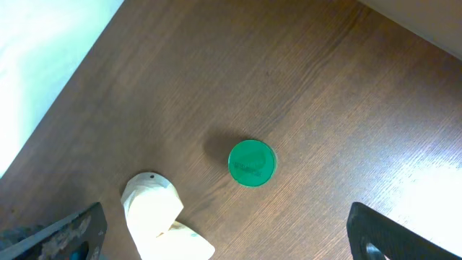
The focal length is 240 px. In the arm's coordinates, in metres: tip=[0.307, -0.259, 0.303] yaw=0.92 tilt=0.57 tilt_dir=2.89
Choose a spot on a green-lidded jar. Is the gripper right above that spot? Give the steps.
Green-lidded jar: pixel (253, 159)
Going straight down, the gripper lands at: (270, 170)
Offset right in the image ~ -0.025 m
Offset up in the image ~ 0.014 m
Image right, in the arm's axes = (cos(yaw), sin(yaw)) = (cos(0.92), sin(0.92)) = (0.606, 0.796)
Image up, in the arm's axes = (-sin(yaw), cos(yaw)) = (-0.796, 0.606)
Move = offset right * image right + offset up * image up = -0.025 * (0.606, 0.796) + 0.014 * (-0.796, 0.606) = (-0.026, -0.011) m
Target = tip + move = (0.307, -0.259) + (-0.026, -0.011) = (0.281, -0.270) m
Length of the move = sqrt((-0.026)**2 + (-0.011)**2) = 0.028 m
Lined up (within 0.02 m)? 0.028 >= 0.02, so no
